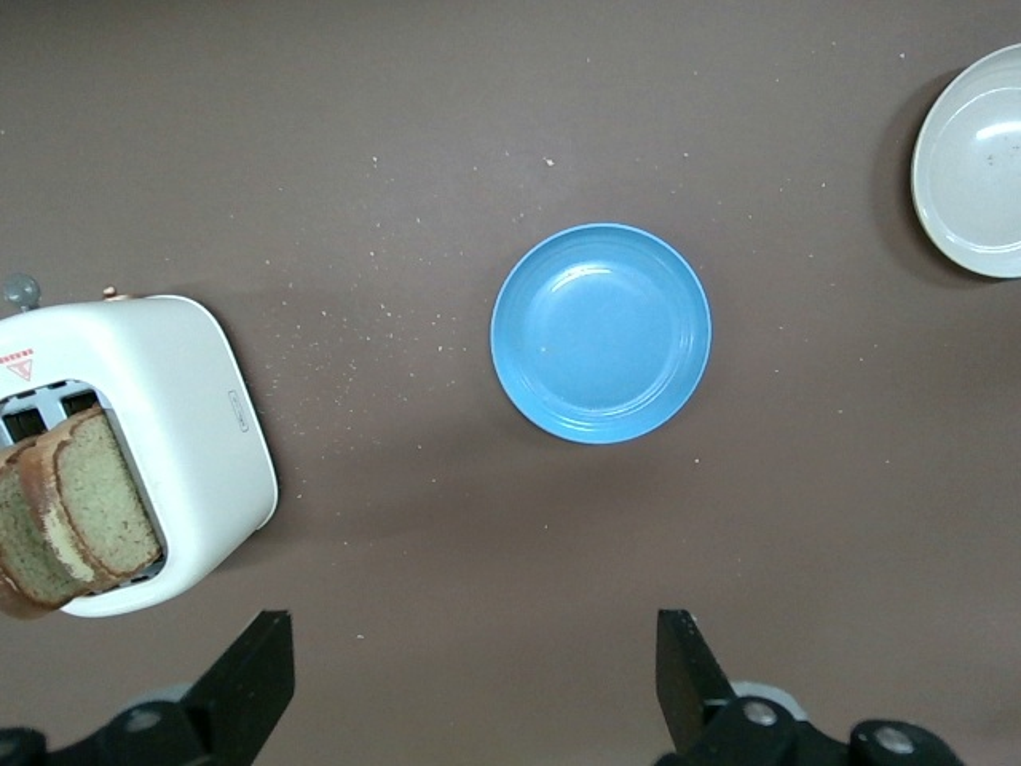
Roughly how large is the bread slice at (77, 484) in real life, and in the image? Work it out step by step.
Actual size ~ 10.3 cm
Opposite edges: (54, 430), (119, 583)
Apparent size = sqrt((119 - 54)**2 + (583 - 430)**2) = 166 px
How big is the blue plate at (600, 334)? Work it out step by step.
Actual size ~ 19.6 cm
Opposite edges: (601, 224), (601, 442)
Apparent size = 442 - 224 = 218 px
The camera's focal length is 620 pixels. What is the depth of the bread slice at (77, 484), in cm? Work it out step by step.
Depth = focal length * actual size / apparent size = 620 * 10.3 / 166 = 38.5 cm
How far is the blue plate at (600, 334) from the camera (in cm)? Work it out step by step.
Depth = focal length * actual size / apparent size = 620 * 19.6 / 218 = 55.7 cm
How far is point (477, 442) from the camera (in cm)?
59.2
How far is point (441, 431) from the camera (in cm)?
58.9
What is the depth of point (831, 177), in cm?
55.8
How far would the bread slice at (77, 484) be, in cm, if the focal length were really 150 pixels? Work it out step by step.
Depth = focal length * actual size / apparent size = 150 * 10.3 / 166 = 9.3 cm
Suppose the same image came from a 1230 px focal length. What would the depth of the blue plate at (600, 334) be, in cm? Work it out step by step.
Depth = focal length * actual size / apparent size = 1230 * 19.6 / 218 = 110.6 cm
